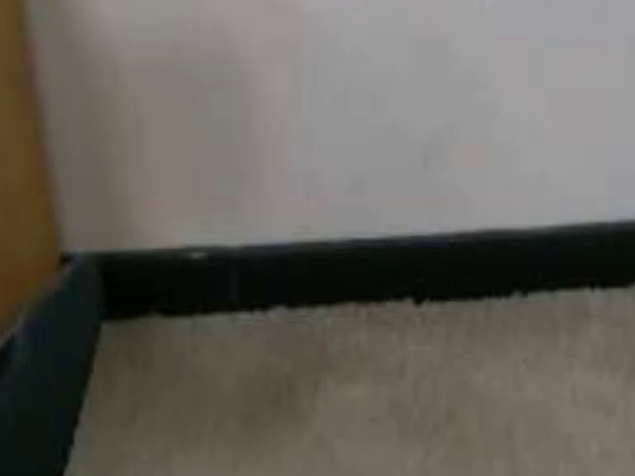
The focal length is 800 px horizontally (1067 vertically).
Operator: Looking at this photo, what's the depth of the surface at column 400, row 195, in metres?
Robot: 0.742 m.
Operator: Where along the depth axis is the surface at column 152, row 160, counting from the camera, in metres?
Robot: 0.742 m.
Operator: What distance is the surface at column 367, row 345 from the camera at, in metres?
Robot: 0.736 m.
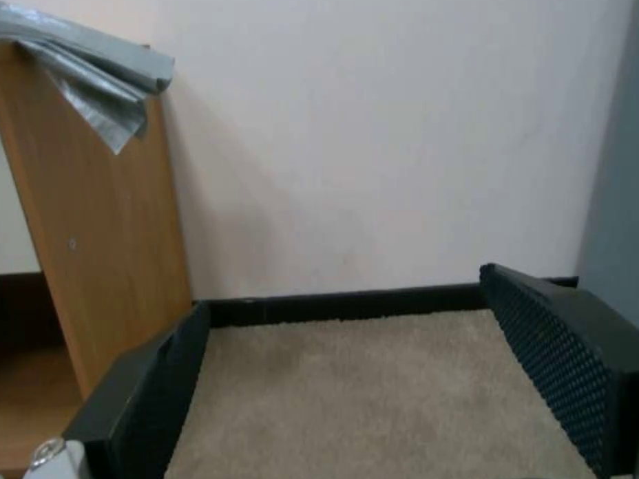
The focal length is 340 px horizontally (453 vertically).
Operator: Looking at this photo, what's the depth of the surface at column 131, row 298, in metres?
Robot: 0.508 m.
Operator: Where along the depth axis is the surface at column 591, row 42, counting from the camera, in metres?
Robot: 0.589 m.
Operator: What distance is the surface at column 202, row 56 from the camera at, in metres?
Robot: 0.598 m.
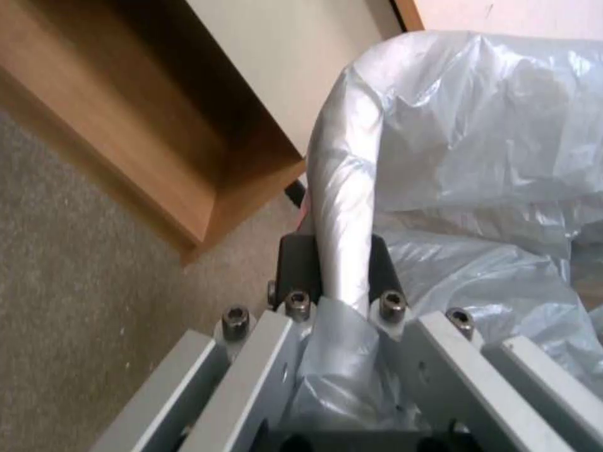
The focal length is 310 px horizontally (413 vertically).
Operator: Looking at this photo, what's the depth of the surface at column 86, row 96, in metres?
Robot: 0.418 m.
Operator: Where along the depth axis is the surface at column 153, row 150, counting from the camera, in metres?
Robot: 0.477 m.
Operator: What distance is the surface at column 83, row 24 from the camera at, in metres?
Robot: 0.448 m.
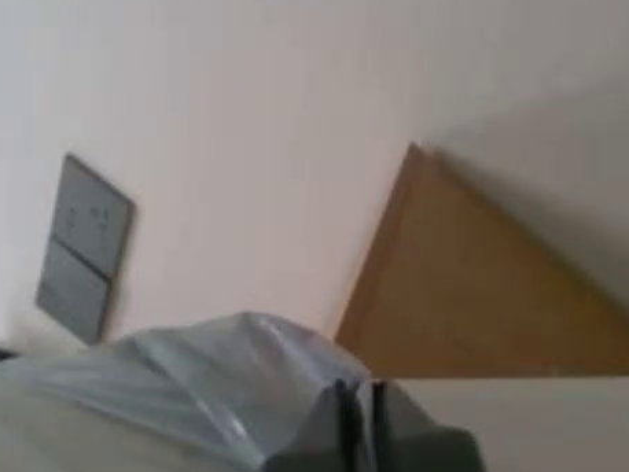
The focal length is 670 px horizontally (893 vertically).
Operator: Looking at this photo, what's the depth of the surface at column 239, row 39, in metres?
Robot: 0.674 m.
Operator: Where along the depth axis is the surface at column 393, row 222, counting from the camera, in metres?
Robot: 0.528 m.
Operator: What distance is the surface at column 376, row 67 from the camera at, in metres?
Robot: 0.644 m.
